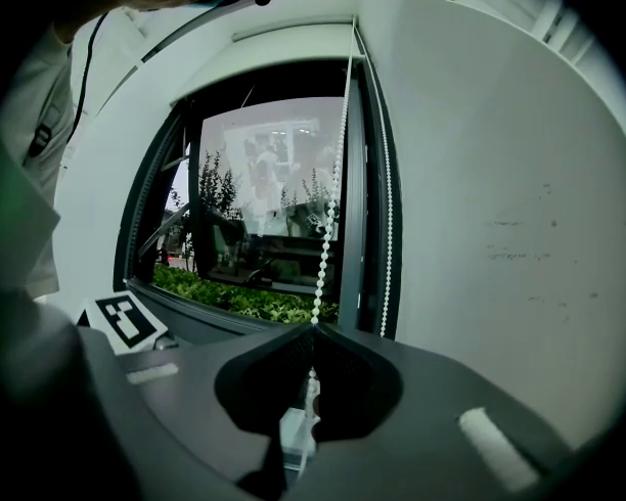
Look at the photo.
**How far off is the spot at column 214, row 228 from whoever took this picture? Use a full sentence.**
Relative to the camera, the spot at column 214, row 228 sits at a depth of 0.583 metres.

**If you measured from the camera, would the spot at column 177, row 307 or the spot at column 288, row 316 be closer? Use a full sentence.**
Looking at the spot at column 177, row 307 and the spot at column 288, row 316, the camera sits closer to the spot at column 177, row 307.

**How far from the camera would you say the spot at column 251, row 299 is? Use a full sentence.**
In camera coordinates, the spot at column 251, row 299 has a depth of 0.736 metres.

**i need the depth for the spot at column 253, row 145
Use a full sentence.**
The depth of the spot at column 253, row 145 is 0.489 metres.

